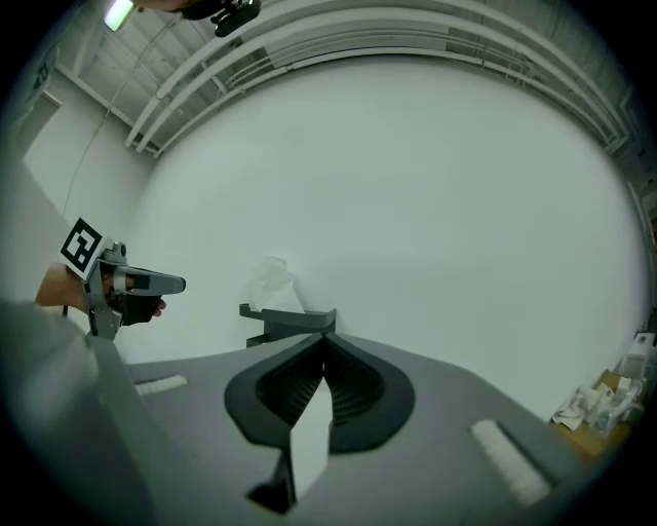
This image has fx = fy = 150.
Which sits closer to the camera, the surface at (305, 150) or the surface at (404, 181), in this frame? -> surface at (404, 181)
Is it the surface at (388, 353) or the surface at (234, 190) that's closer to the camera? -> surface at (388, 353)
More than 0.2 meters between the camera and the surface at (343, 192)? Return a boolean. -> true
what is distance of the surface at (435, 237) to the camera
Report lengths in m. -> 0.308
